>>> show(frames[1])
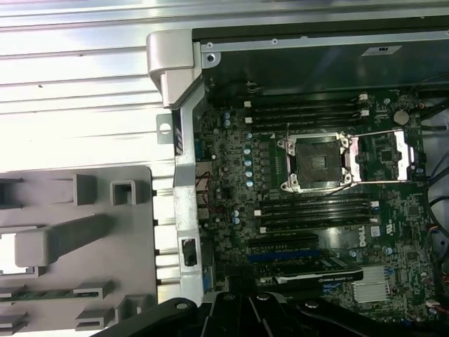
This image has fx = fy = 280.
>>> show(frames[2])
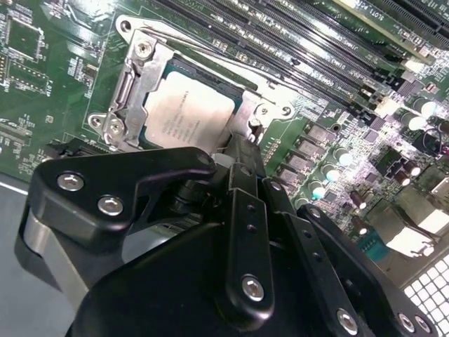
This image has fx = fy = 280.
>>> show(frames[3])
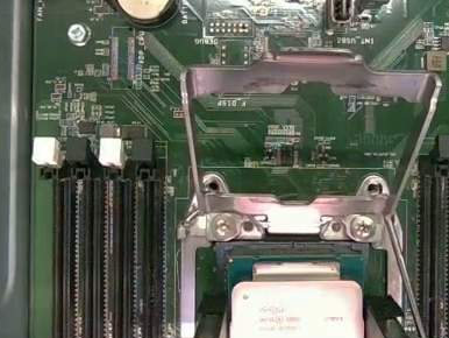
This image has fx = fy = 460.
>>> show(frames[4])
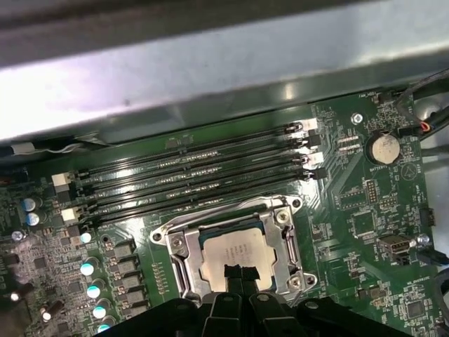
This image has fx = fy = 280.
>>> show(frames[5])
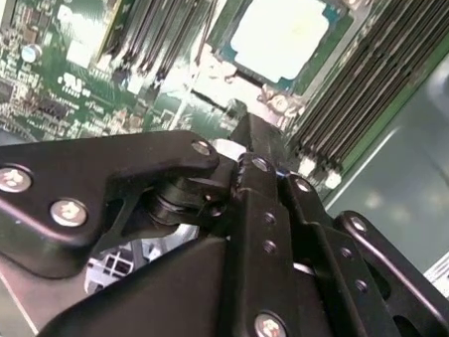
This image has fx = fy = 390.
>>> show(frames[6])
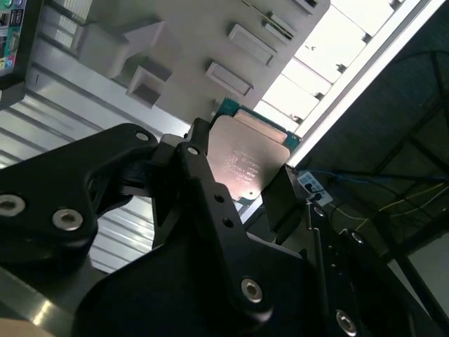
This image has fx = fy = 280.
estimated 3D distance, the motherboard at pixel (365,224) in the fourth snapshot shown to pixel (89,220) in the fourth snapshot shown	18 cm
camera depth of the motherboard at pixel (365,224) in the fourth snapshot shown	20 cm
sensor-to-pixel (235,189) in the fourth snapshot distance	18 cm
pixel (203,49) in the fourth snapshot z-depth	3 cm
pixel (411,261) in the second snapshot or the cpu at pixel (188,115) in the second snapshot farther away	pixel (411,261) in the second snapshot
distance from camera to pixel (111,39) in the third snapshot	16 cm
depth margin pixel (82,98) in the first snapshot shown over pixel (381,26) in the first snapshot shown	16 cm
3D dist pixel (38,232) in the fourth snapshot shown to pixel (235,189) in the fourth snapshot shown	13 cm
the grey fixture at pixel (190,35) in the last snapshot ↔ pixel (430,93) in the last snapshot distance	123 cm
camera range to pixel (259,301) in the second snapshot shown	6 cm
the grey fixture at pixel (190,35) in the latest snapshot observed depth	31 cm
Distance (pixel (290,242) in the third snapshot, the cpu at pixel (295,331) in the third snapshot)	3 cm
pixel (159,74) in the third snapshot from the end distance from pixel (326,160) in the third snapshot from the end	18 cm
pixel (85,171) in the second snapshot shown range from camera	8 cm
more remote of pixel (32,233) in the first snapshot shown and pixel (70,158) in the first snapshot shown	pixel (70,158) in the first snapshot shown
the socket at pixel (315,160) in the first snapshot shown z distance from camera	36 cm
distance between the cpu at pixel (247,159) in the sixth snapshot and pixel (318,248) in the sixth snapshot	6 cm
